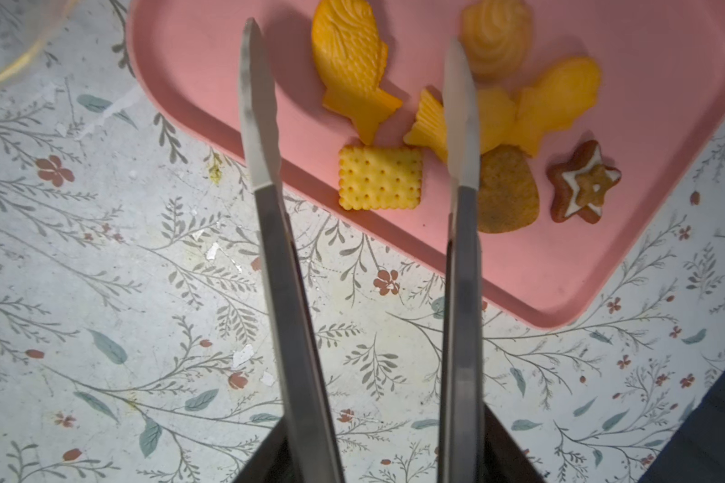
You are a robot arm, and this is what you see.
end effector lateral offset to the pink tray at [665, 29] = right 16.6 cm
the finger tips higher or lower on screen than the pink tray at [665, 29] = lower
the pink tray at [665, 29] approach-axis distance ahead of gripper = 16.1 cm
